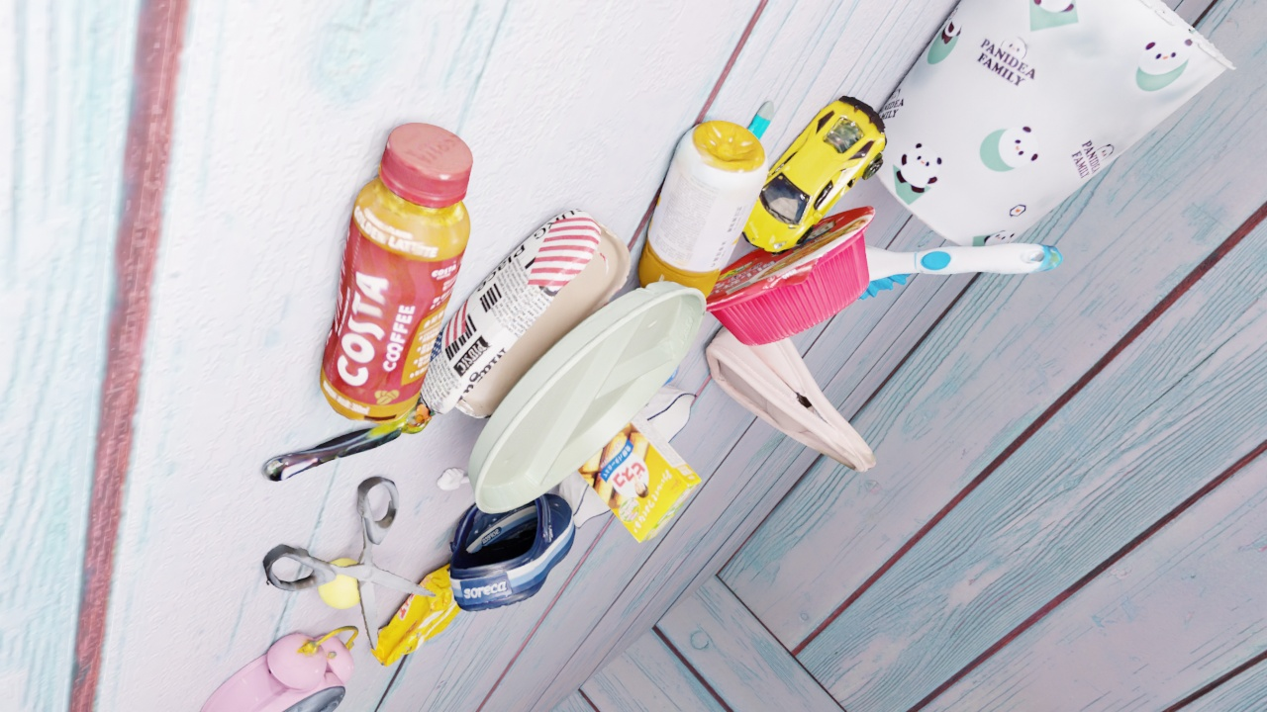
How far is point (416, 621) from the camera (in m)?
0.940
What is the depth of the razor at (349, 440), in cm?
60.6
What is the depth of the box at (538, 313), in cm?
58.8
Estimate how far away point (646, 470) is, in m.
0.895
